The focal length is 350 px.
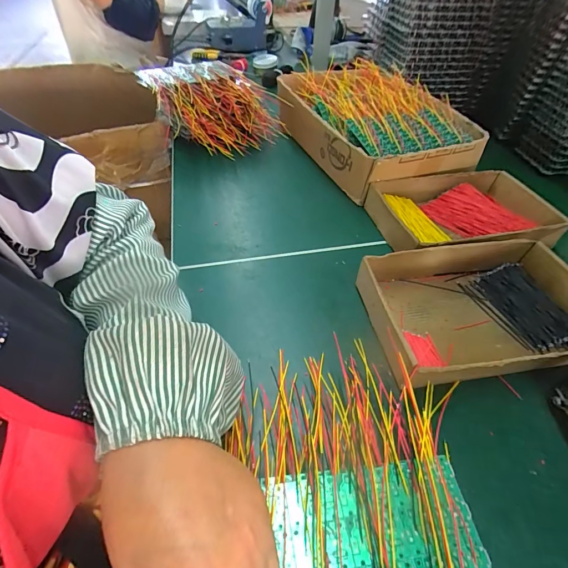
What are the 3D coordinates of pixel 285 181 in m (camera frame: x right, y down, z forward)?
(0.003, -0.176, 0.599)

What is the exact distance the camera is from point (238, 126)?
65.4cm

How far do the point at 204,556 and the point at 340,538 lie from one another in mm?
104

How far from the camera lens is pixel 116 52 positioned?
125.4 centimetres

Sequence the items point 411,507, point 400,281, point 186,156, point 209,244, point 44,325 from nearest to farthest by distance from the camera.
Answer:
point 44,325 < point 411,507 < point 400,281 < point 209,244 < point 186,156

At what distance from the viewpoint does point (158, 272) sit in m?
0.271

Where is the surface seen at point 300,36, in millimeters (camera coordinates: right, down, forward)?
(51, -741, 1042)

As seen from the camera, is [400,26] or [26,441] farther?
[400,26]

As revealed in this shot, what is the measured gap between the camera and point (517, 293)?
0.402 meters

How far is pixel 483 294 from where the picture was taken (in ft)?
1.349

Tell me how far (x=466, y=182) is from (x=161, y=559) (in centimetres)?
58.1

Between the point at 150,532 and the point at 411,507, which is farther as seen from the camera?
the point at 411,507

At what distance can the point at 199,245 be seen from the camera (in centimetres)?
47.0

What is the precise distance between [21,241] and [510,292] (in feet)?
1.529

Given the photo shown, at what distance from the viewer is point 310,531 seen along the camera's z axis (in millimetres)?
217

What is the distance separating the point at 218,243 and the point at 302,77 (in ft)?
1.373

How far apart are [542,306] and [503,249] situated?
0.078 meters

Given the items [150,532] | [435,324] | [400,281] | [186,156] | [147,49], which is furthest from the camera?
[147,49]

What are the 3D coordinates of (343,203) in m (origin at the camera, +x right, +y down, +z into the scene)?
(0.094, -0.127, 0.547)

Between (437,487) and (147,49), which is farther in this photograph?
(147,49)

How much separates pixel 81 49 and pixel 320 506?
5.320 ft

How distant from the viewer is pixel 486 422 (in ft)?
1.022

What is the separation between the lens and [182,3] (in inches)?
53.48
